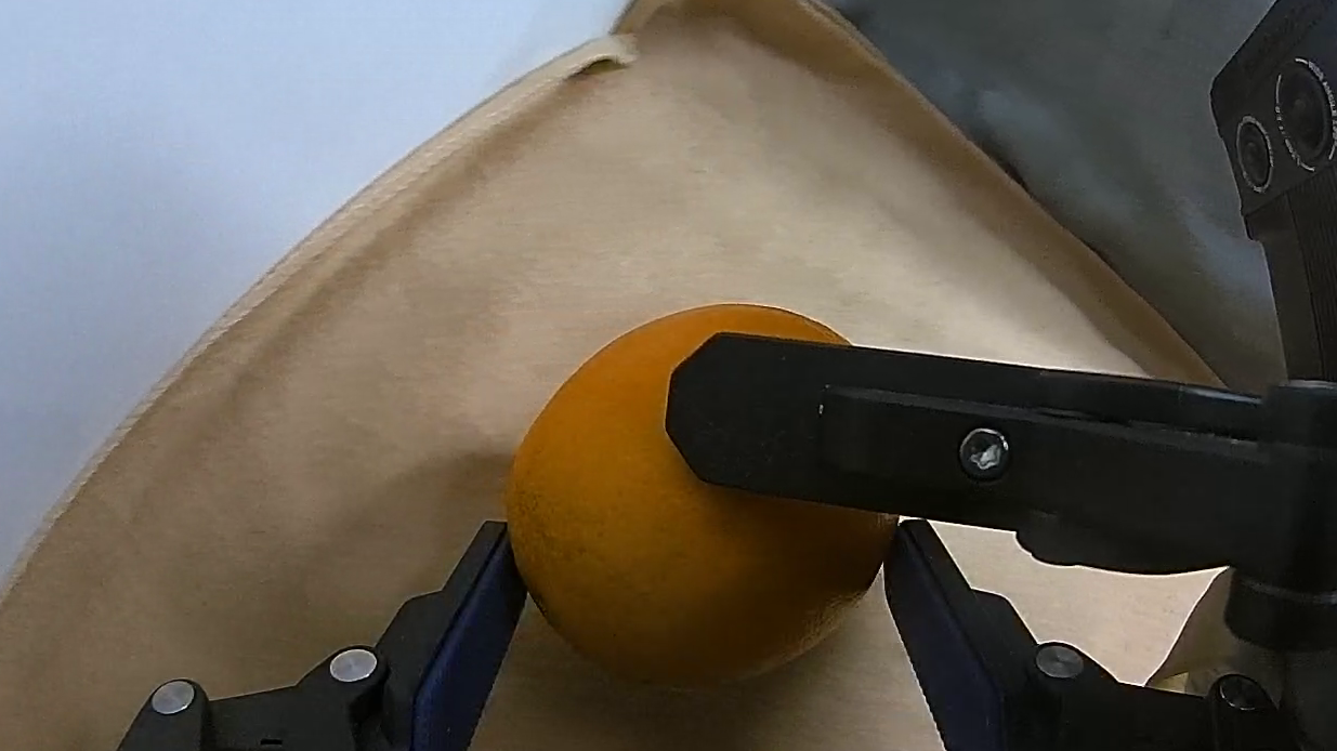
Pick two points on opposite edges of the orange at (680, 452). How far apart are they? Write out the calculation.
Real span ≈ 5.8 cm
Edges: (646, 324), (741, 676)
Span in pixels = sqrt((741 - 646)^2 + (676 - 324)^2) = 365 px
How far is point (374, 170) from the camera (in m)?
0.16
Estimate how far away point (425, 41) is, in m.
0.14
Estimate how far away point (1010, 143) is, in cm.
27.5
